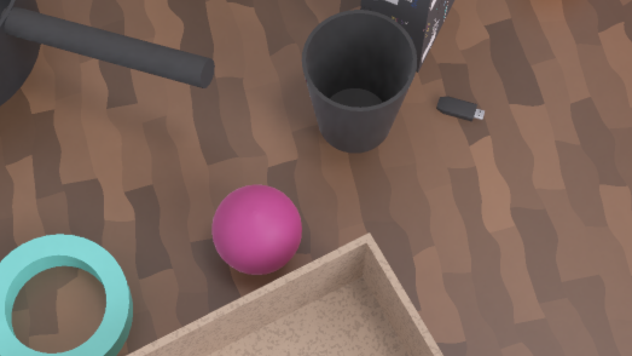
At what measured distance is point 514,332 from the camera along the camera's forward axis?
3.148 feet

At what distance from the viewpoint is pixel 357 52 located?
994mm

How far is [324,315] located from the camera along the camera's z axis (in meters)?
0.960

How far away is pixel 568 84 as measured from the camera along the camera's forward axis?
41.00 inches

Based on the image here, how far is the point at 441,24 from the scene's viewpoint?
41.59 inches

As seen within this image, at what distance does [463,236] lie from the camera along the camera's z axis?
0.989 metres

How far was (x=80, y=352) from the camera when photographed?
3.036 feet

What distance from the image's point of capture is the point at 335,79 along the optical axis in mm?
1016
